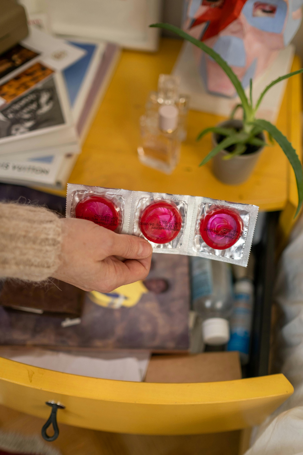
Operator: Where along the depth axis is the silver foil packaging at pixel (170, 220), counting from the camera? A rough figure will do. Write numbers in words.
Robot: Three hundred fifty-seven millimetres.
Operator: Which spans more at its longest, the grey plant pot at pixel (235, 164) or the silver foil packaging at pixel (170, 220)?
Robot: The silver foil packaging.
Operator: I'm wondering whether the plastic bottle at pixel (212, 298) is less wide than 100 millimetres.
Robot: Yes.
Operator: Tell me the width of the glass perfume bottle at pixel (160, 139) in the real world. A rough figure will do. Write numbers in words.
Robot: Forty-eight millimetres.
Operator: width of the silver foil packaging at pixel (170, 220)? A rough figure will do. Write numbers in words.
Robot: Fifty-six millimetres.
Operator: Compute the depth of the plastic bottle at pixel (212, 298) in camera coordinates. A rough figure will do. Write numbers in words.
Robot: Five hundred two millimetres.
